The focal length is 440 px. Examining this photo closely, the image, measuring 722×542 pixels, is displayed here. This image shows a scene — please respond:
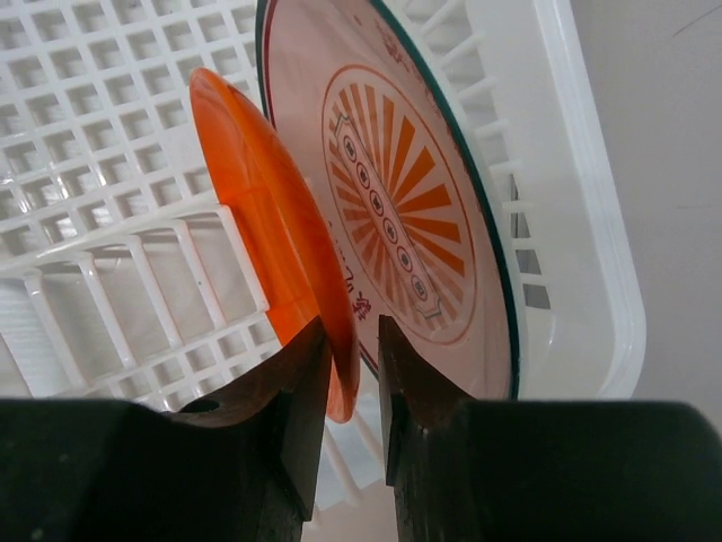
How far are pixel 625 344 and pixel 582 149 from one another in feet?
0.291

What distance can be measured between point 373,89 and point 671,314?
0.231 meters

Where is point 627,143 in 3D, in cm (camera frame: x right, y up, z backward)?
(17.2, 8.3, -29.3)

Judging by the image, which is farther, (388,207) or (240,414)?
(388,207)

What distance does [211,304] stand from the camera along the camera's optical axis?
27.2 cm

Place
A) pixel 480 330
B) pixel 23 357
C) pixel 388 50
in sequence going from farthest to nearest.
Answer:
pixel 23 357, pixel 480 330, pixel 388 50

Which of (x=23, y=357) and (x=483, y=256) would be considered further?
(x=23, y=357)

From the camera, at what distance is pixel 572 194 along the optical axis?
188 mm

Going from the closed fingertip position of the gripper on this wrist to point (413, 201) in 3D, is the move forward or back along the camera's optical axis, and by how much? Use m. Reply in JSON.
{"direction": "forward", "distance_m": 0.020}

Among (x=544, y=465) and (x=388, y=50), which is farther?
(x=388, y=50)

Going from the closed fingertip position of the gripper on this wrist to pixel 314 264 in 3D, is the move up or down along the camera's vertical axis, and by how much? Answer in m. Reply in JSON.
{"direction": "up", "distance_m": 0.020}

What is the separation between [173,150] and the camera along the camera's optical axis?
0.847 feet

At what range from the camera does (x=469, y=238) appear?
0.471 ft

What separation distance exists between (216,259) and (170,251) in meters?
0.026

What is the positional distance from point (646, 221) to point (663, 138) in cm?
5.2

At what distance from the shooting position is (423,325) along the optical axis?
0.206 metres

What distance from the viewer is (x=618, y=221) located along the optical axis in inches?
7.43

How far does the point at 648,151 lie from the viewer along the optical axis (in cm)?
27.8

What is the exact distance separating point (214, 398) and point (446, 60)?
206mm

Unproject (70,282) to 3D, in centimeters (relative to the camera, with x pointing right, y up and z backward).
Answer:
(-17.3, -0.9, -25.2)

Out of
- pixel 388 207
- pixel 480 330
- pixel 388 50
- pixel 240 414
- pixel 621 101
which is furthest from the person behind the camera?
pixel 621 101

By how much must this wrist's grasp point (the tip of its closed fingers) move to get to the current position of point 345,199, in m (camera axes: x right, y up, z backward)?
(-0.007, 0.055, -0.087)

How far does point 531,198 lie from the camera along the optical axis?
0.691ft

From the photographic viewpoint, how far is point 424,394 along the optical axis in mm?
82

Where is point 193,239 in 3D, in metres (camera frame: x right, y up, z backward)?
(-0.107, 0.017, -0.266)

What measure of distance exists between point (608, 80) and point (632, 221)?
0.331 feet

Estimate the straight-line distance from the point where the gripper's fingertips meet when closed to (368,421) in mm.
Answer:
150
